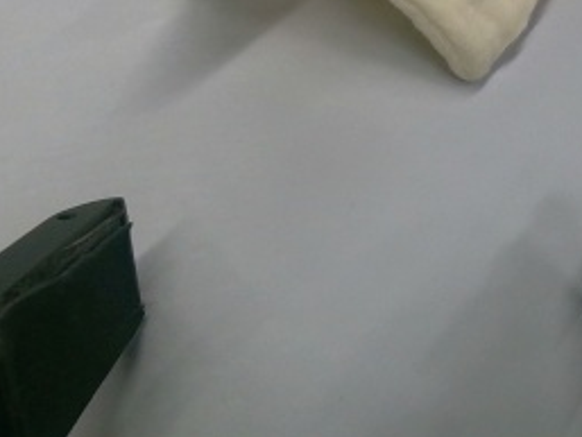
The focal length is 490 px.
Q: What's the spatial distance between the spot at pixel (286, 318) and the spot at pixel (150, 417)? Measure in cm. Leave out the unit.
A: 3.1
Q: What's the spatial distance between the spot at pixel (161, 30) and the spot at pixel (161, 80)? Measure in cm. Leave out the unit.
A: 1.6
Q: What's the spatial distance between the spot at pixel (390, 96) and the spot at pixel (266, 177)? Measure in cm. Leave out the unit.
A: 3.7
